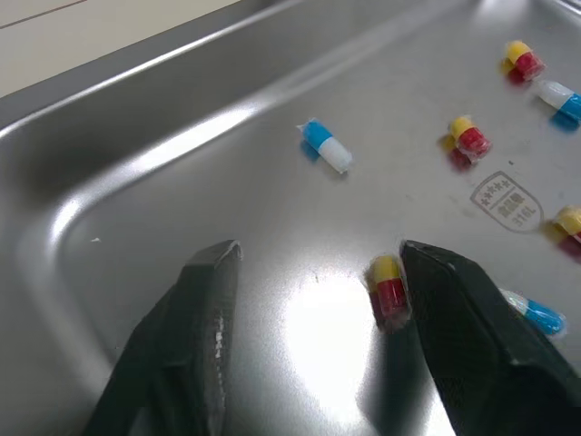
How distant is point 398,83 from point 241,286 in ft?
0.349

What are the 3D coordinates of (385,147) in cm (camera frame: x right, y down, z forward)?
(3.4, -2.5, 13.0)

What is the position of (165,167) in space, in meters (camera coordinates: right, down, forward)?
(-0.041, -0.016, 0.118)

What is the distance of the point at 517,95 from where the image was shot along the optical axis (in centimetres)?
15.0

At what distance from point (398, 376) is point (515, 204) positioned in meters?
0.073

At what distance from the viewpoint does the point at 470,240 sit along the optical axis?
11.4 centimetres

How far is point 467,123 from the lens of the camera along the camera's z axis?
0.423ft

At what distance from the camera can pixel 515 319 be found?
0.211 ft

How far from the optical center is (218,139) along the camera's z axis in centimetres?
12.6

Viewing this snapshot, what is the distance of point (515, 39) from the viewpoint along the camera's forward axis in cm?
17.0

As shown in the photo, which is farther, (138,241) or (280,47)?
(280,47)

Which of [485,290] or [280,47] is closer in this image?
[485,290]

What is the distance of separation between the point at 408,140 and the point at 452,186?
0.023 metres

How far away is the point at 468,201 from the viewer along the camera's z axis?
121 mm

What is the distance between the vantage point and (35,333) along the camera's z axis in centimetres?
8.3

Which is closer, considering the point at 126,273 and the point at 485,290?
the point at 485,290

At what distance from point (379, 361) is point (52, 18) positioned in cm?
18.4
